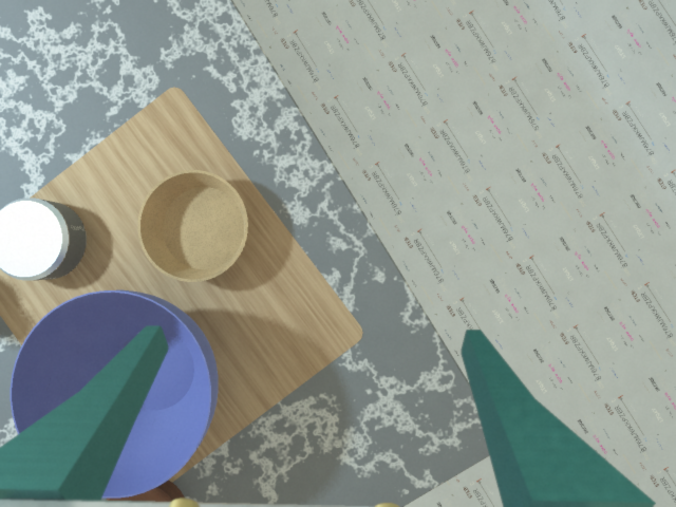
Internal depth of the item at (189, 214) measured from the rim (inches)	1.1
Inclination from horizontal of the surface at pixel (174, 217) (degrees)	0
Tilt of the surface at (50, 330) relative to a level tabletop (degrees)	80
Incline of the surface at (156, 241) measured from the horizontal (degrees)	70
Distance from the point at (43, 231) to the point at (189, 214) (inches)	5.6
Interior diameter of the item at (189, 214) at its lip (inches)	4.2
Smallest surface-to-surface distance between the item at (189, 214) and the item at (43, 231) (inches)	2.9
